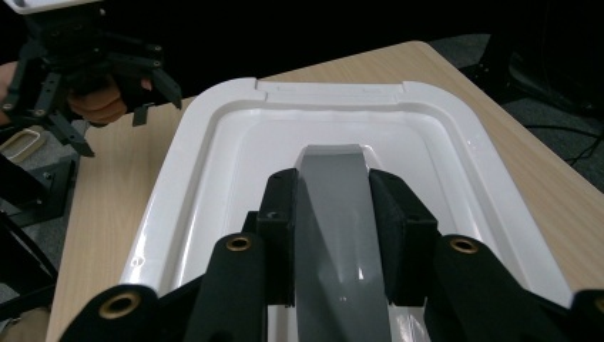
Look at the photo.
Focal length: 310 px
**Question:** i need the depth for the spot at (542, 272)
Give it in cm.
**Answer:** around 10.2 centimetres

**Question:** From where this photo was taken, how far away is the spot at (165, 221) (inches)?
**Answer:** around 4.7 inches

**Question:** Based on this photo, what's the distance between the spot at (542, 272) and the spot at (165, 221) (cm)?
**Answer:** around 13.4 centimetres

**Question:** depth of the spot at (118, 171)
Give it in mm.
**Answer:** around 427 millimetres

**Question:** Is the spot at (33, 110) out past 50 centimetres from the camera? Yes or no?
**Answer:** no

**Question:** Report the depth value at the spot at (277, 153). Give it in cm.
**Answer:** around 15.7 centimetres

